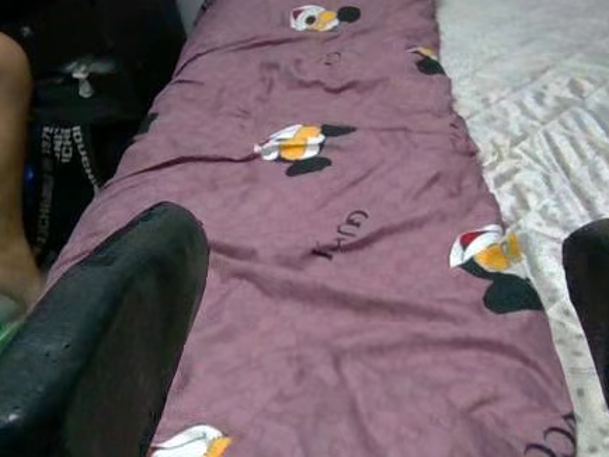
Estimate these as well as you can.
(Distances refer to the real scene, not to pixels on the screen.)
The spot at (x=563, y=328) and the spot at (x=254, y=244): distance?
30.2 centimeters

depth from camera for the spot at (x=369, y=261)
54.9 centimeters

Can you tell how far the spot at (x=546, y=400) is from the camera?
40.2 centimeters

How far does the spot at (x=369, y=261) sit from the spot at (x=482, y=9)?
80.1 centimeters

